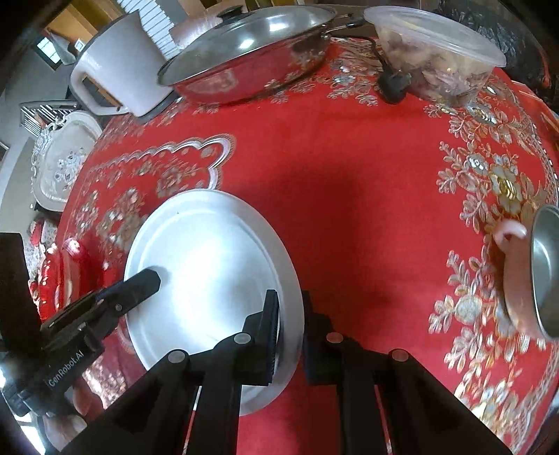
Of the surface at <130, 258> and the surface at <333, 346>, which one is farther from the camera?
the surface at <130, 258>
Checking: how far is the plate at pixel <209, 272> from my camera right now? In cm, please.
approx. 14.3 centimeters
From the plate at pixel <209, 272>, how far is the surface at <130, 258>? In cm, please.
approx. 6.1 centimeters
Roughly how far is the surface at <190, 292> from the surface at <411, 140> in the actual scene? In cm, please.
approx. 23.1 centimeters
What's the camera's distance to the surface at <411, 140>? In cm, please.
approx. 16.0 centimeters
How far away does the surface at <188, 91> sit from the point where this was shot? In cm, please.
approx. 19.9 centimeters
dist the surface at <333, 346> to the surface at <188, 91>? In cm, please.
approx. 29.3 centimeters
